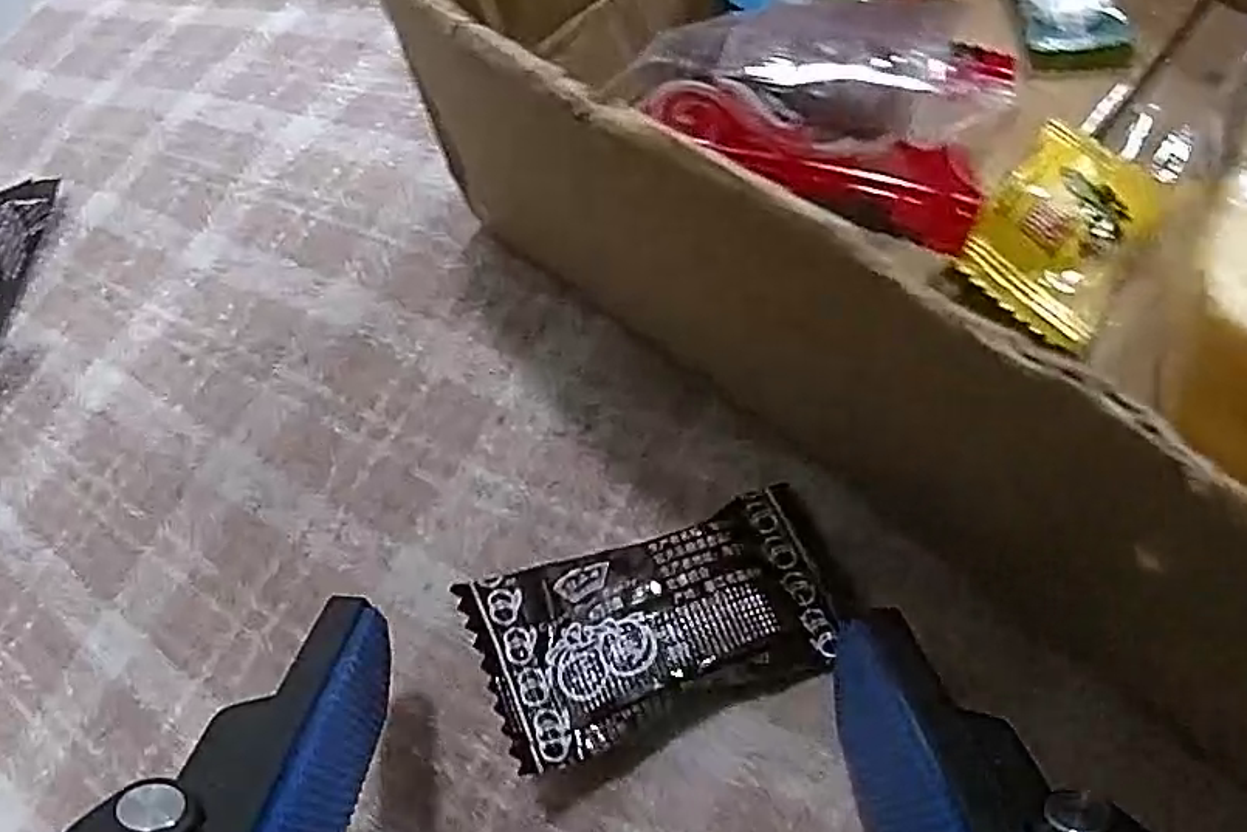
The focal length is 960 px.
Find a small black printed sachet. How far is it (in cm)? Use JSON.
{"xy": [659, 636], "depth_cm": 12.3}
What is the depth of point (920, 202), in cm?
10.9
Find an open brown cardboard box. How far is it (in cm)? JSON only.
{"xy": [721, 271], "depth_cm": 10.7}
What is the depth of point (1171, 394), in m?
0.111
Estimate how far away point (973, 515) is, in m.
0.105
